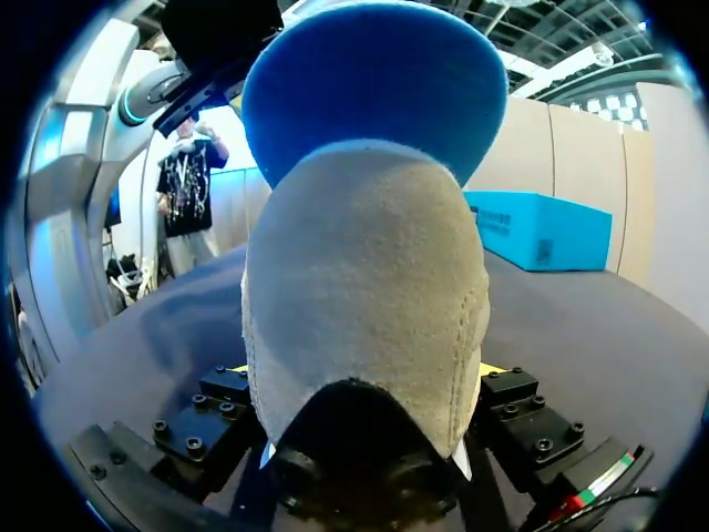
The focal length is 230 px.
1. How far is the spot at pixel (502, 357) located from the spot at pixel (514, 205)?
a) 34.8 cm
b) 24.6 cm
a)
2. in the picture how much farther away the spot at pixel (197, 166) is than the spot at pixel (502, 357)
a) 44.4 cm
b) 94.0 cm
b)
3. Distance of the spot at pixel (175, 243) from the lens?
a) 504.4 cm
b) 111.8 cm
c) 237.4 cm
b)
